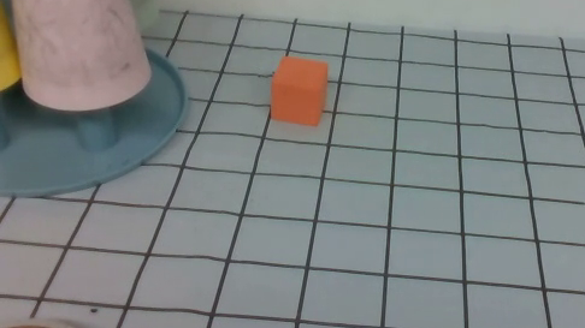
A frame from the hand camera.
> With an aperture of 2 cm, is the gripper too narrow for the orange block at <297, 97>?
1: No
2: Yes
2
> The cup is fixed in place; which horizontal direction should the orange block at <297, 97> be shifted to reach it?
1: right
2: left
2
